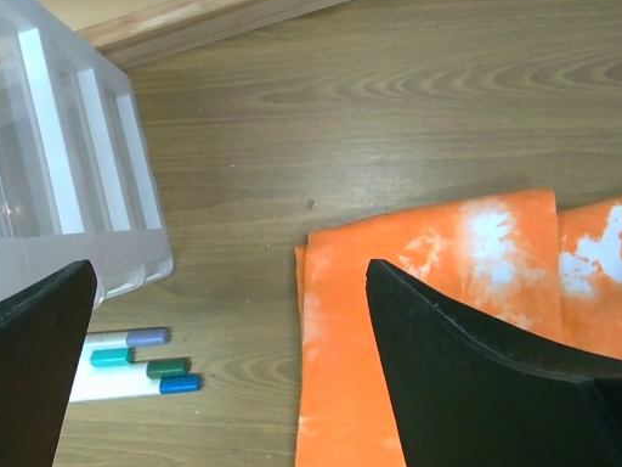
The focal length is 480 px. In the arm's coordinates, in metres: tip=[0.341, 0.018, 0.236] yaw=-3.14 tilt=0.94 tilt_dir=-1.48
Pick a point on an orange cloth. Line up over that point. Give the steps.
Orange cloth: at (488, 251)
Where the gripper would land: (276, 251)
Gap right in the picture ≈ 0.143 m
Gap up in the picture ≈ 0.000 m
Picture right, in the arm's axes = (cos(yaw), sin(yaw)) = (cos(-3.14), sin(-3.14)) = (-1.000, -0.002)
Picture up, in the arm's axes = (-sin(yaw), cos(yaw)) = (0.002, -1.000)
Move = gap right · picture right + gap up · picture up = 0.143 · (-1.000, -0.002) + 0.000 · (0.002, -1.000) = (-0.143, 0.000) m
Target = tip + move = (0.341, 0.018) + (-0.143, 0.000) = (0.198, 0.018) m
Length of the move = √((-0.143)² + 0.000²) = 0.143 m
Lined up before the move (within 0.02 m)? 0.143 ≥ 0.02, so no
